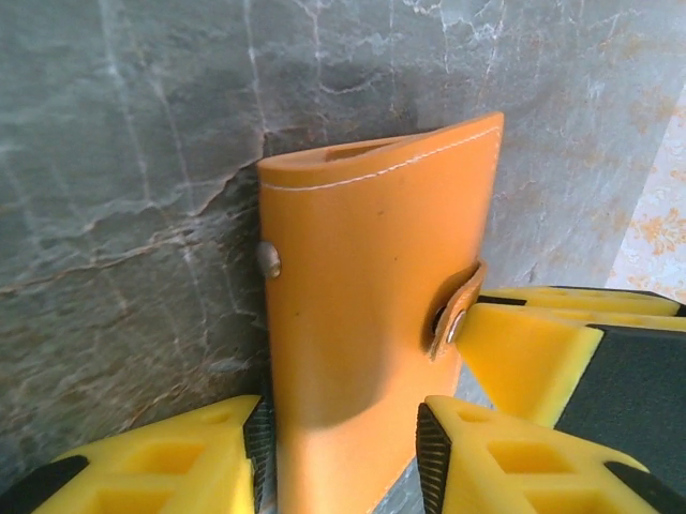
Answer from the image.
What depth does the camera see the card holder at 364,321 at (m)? 0.086 m
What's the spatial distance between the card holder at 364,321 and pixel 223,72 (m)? 0.052 m
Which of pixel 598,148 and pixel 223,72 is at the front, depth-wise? pixel 223,72
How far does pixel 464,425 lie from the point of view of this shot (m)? 0.074 m
